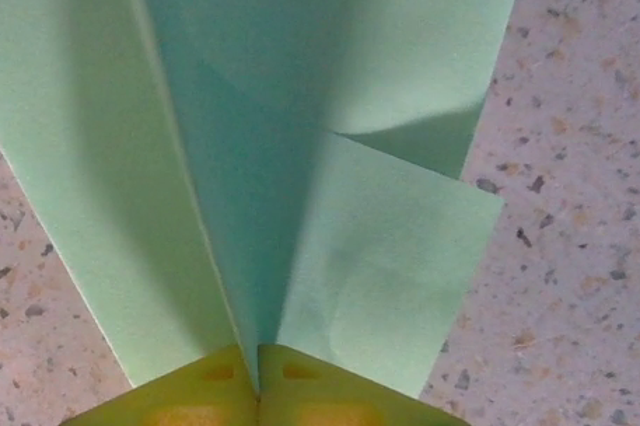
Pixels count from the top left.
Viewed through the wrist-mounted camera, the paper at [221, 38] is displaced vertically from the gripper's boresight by 2 in up.
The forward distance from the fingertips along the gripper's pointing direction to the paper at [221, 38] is 1 in.
